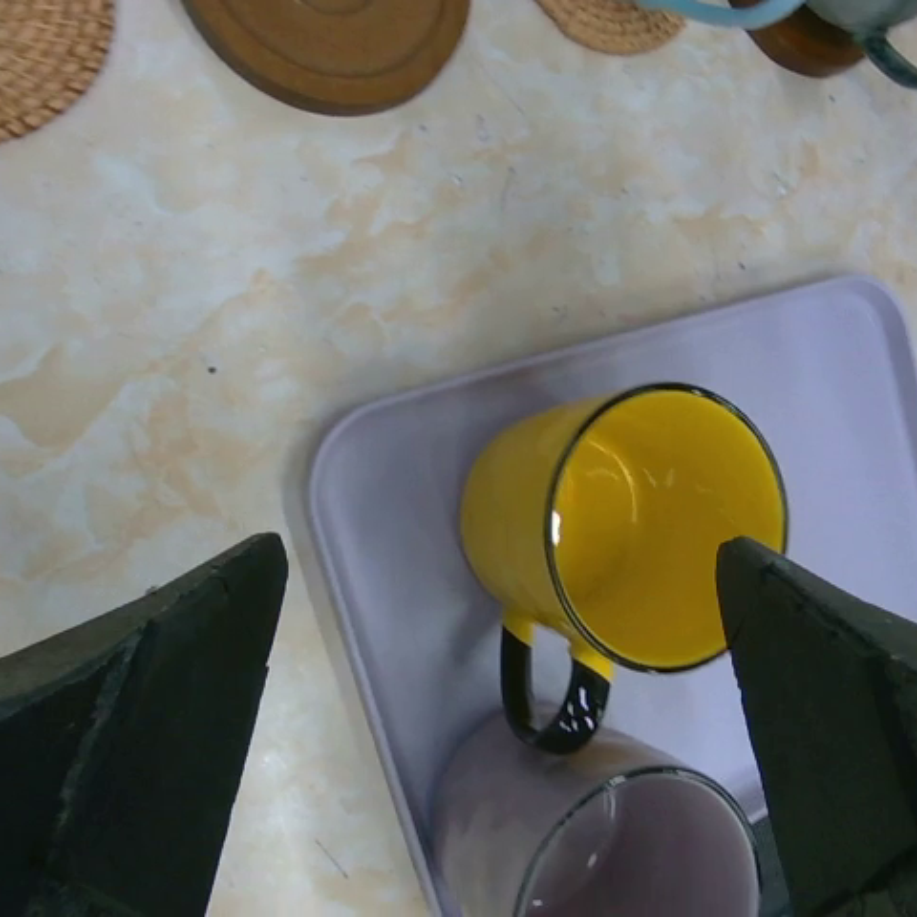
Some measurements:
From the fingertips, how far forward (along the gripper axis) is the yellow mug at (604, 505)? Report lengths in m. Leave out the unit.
0.101
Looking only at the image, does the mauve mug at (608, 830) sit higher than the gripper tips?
No
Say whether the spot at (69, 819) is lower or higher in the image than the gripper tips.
Lower
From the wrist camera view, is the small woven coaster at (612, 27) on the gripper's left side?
No
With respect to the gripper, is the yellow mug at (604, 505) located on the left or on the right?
right
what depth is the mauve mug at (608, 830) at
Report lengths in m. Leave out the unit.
0.296
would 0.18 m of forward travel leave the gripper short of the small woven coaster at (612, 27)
Yes
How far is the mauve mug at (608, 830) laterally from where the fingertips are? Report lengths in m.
right 0.044
